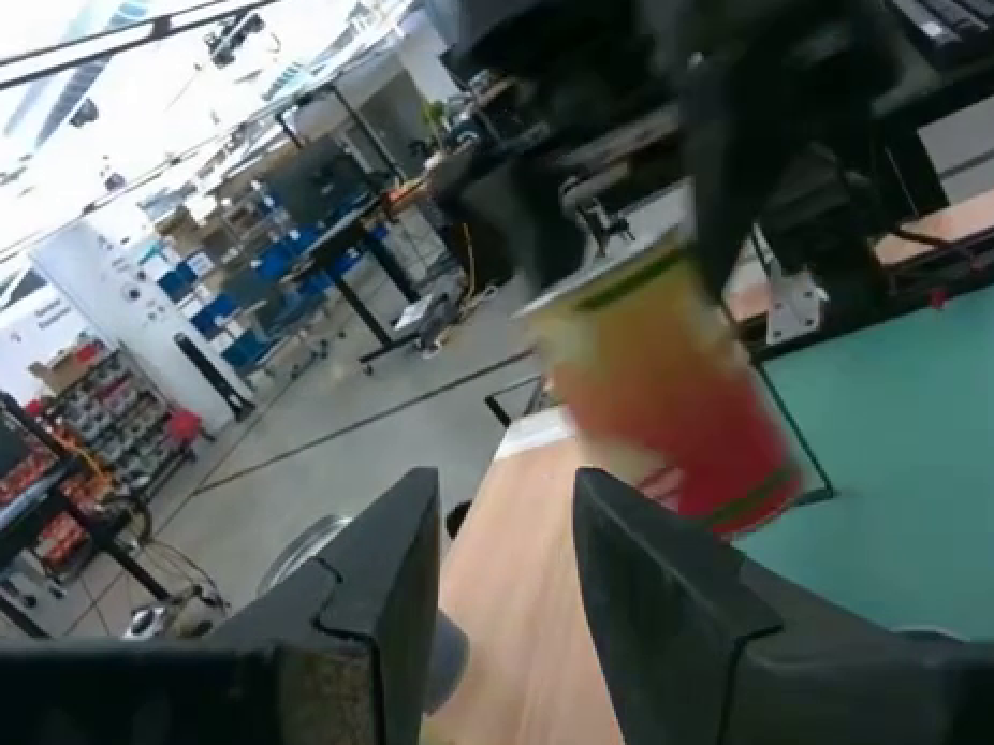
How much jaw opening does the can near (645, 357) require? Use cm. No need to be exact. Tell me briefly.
The estimated width of the can near (645, 357) is 6 centimeters.
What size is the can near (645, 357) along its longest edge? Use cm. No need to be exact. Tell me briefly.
The longest visible dimension of the can near (645, 357) is 10 centimeters.
